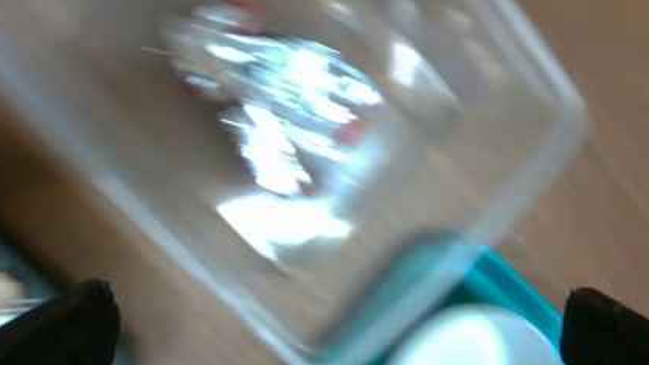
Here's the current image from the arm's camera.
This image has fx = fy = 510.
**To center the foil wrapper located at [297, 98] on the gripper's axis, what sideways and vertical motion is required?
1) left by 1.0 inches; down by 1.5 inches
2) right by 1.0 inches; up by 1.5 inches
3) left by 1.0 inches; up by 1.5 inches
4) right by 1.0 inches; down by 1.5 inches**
1

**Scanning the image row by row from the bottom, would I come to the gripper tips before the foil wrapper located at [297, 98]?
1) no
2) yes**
2

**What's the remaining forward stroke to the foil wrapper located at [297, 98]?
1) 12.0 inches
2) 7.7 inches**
2

